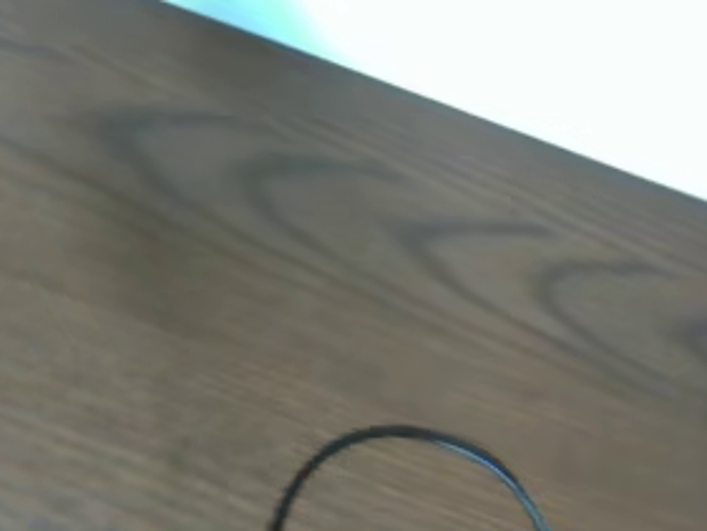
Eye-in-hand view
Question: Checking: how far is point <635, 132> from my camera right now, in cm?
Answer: Roughly 58.4 centimetres from the viewpoint.

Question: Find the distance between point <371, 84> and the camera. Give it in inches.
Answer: 22.4 inches or so.

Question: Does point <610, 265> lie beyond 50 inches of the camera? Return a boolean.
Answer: false

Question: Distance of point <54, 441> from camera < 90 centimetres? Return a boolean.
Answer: true

